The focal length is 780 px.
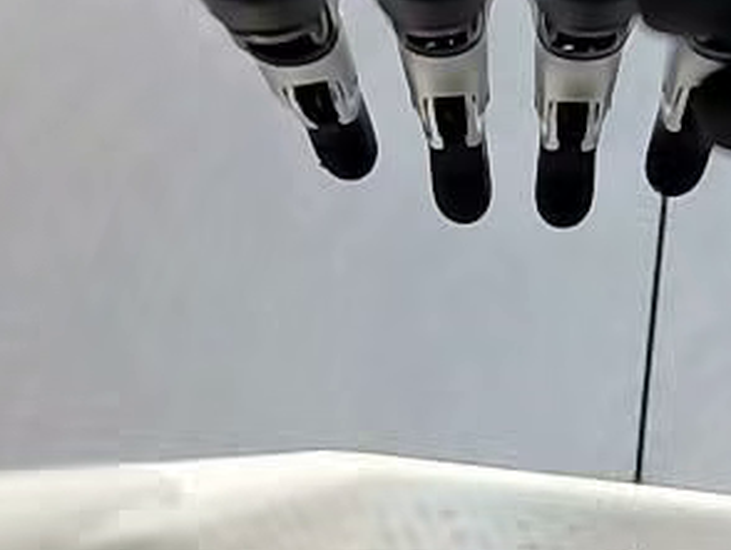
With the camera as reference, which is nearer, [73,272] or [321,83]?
[321,83]

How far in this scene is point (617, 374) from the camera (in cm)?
51.7

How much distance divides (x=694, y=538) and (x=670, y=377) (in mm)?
259

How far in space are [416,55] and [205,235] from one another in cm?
68.6

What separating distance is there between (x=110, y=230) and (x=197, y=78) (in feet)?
0.61

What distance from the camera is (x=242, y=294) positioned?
2.513 ft

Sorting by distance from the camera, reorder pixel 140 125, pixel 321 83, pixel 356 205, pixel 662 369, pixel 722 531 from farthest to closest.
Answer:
pixel 140 125 → pixel 356 205 → pixel 662 369 → pixel 722 531 → pixel 321 83

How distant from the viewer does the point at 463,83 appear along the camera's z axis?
160 mm

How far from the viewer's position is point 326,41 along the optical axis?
0.11 metres

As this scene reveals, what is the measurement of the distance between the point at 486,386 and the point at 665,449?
14.7 cm

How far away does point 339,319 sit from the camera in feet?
2.25

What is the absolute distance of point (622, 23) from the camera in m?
0.14

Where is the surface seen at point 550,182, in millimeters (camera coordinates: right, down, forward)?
(48, -25, 201)

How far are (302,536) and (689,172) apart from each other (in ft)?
0.46

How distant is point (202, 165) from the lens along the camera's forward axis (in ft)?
2.78

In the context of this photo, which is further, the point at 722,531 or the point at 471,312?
the point at 471,312

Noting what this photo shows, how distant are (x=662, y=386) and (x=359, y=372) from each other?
26.0 centimetres

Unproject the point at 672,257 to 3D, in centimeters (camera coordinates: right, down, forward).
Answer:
(21.3, -1.3, 51.5)

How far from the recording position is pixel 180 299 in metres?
0.81

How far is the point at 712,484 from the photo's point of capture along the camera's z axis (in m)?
0.46

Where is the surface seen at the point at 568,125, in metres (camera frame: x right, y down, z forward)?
(0.047, -0.035, 0.179)

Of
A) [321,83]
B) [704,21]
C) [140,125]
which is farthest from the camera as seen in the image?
[140,125]

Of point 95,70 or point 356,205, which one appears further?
point 95,70
